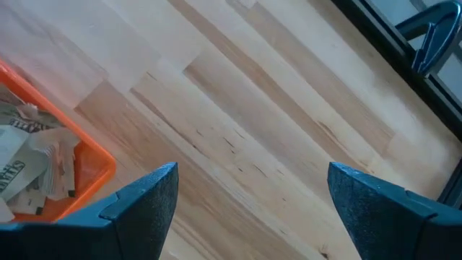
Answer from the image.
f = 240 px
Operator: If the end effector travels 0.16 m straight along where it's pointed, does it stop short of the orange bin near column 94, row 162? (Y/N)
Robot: N.
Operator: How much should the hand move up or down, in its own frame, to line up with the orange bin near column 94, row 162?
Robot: 0.041 m down.
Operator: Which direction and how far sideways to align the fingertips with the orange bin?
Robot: 0.133 m left.
